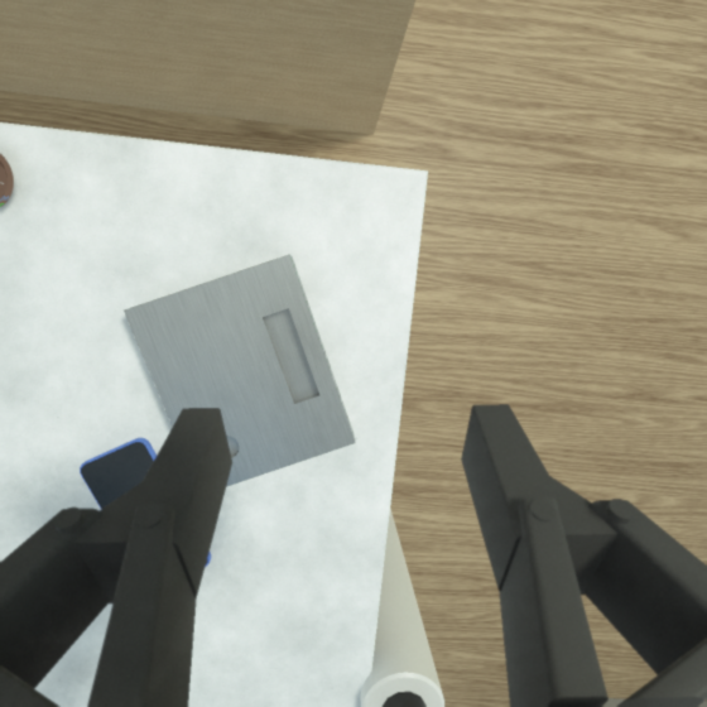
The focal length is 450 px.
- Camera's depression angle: 80 deg
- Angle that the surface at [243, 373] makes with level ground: 0 deg
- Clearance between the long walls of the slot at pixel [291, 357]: 2.5 cm
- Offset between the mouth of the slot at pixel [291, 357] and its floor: 1.2 cm
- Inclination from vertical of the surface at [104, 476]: 90 deg
